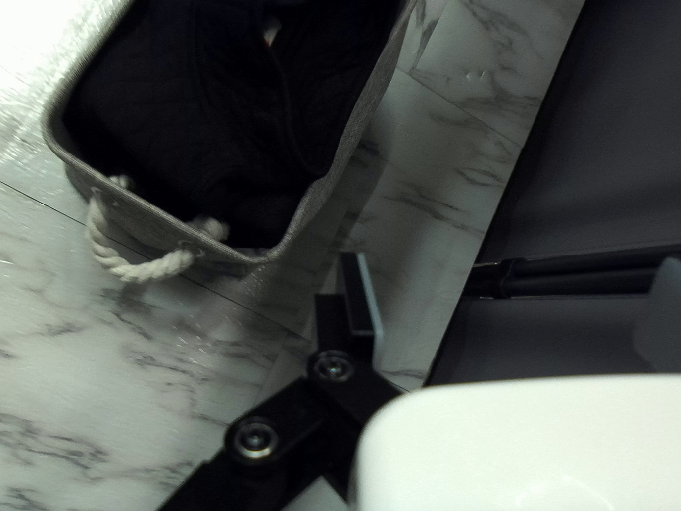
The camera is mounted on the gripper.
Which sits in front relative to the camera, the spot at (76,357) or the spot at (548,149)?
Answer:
the spot at (76,357)
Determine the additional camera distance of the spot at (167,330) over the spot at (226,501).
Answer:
39.0 cm
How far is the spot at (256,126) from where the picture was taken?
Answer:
38.0 cm
